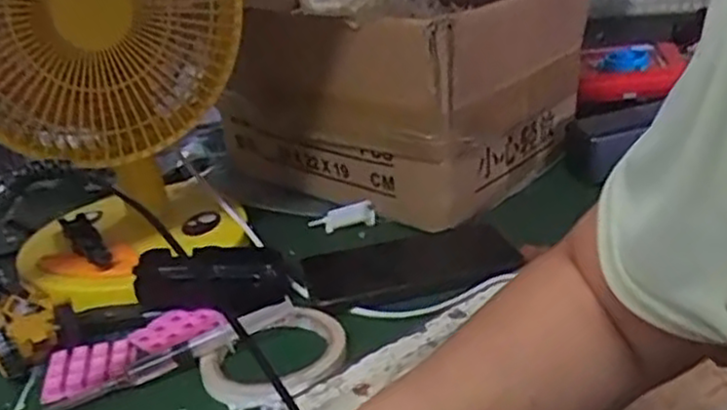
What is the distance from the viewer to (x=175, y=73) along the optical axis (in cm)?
59.0

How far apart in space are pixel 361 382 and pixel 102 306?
23.1cm

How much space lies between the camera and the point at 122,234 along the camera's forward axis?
638 mm

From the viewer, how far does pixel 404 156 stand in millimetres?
626

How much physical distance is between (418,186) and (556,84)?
0.180m

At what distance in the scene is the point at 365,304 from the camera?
54.7cm

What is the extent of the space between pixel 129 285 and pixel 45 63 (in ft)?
0.575

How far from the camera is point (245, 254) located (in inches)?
23.07

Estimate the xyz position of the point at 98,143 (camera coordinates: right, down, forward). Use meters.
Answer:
(-0.197, -0.045, 0.558)

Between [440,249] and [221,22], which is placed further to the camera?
[440,249]

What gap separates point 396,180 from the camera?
2.104 ft

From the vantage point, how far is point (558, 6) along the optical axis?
2.190 ft

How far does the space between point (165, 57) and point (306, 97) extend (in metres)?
0.309

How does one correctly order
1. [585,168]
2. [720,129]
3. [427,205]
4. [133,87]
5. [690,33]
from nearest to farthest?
[720,129] < [133,87] < [427,205] < [585,168] < [690,33]

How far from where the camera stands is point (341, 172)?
0.685 metres

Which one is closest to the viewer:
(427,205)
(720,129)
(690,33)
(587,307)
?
(720,129)

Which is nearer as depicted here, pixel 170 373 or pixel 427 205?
pixel 170 373

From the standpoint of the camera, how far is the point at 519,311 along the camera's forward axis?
14.66 inches

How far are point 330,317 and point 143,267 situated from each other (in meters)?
0.150

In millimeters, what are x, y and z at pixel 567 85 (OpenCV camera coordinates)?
(196, -115, 724)

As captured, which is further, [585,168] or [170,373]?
[585,168]

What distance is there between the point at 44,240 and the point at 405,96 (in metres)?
0.336

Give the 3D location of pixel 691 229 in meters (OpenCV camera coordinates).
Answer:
(0.124, 0.009, 0.284)
